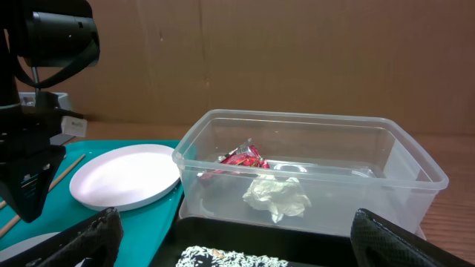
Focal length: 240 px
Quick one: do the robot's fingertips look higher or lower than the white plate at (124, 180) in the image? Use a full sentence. The robot's fingertips are lower in the image.
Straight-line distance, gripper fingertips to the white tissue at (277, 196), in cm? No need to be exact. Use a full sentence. Right now, the white tissue at (277, 196) is 21 centimetres from the gripper tips.
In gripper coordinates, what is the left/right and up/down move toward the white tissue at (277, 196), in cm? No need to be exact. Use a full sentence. In gripper coordinates, pointing the fingers straight at the white tissue at (277, 196) calls for a shift of 5 centimetres right and 12 centimetres down.
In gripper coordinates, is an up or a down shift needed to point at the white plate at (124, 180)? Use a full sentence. In the gripper frame, pointing straight at the white plate at (124, 180) requires the gripper to move down.
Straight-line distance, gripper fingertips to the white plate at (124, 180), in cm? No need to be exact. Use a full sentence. Right now, the white plate at (124, 180) is 38 centimetres from the gripper tips.
